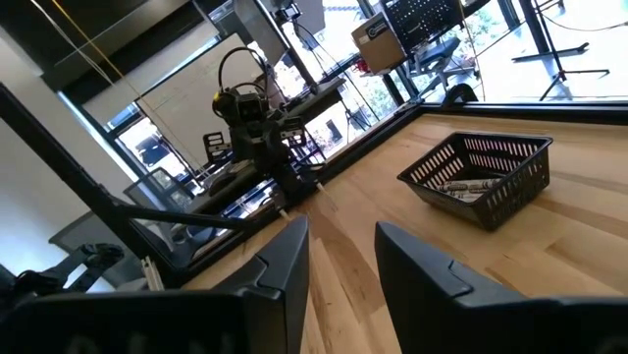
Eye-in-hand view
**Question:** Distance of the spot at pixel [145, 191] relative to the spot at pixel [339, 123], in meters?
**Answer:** 2.064 m

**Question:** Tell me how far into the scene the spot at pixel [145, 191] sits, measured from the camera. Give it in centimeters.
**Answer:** 308.6 cm

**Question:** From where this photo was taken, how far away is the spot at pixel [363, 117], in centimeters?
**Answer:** 346.9 cm

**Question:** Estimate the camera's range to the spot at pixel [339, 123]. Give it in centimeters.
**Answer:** 344.0 cm

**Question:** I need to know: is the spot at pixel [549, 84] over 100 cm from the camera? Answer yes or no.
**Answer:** Yes

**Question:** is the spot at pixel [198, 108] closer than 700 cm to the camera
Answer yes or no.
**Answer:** Yes

